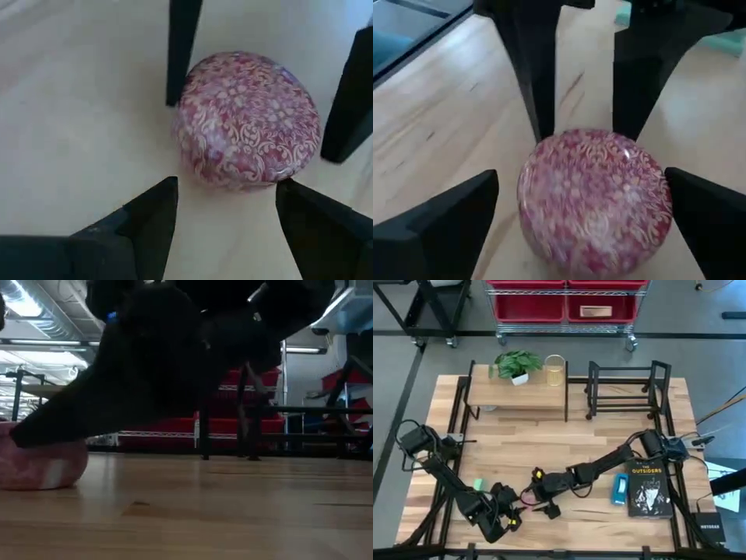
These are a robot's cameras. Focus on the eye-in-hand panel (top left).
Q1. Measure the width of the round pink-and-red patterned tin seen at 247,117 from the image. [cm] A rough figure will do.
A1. Something like 6 cm.

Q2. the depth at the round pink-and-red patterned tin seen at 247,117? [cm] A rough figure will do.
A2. Its depth is about 10 cm.

